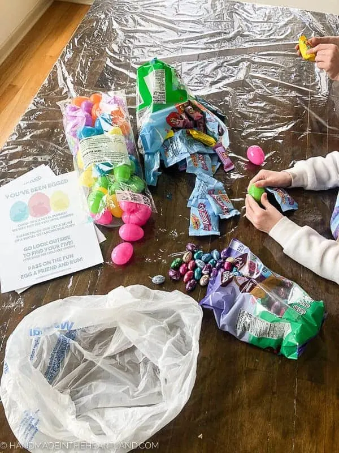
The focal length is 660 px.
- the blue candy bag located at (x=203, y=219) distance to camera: 1.53 meters
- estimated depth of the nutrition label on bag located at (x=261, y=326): 1.33 meters
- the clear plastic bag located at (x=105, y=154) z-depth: 1.54 meters
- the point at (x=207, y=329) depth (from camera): 1.37 meters
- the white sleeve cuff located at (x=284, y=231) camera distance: 1.47 meters
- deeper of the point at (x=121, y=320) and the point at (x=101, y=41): the point at (x=101, y=41)
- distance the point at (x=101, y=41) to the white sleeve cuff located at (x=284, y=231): 0.85 meters
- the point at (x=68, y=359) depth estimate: 1.33 meters
